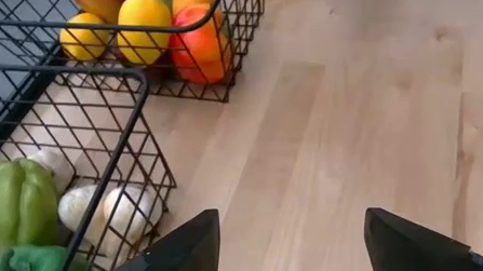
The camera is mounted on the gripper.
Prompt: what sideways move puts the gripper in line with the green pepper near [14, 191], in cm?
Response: About 21 cm left.

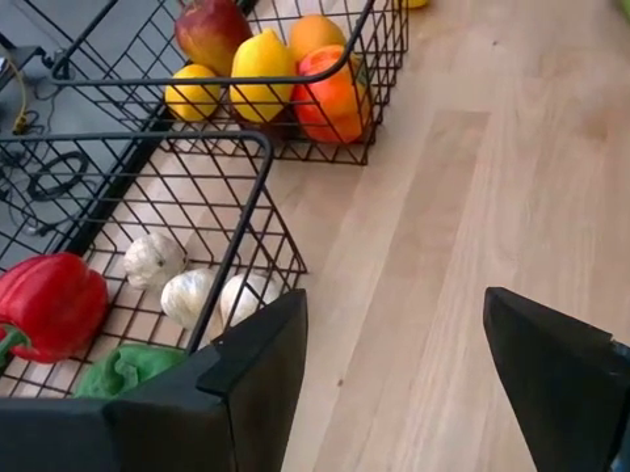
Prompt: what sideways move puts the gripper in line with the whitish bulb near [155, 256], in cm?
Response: About 18 cm left.

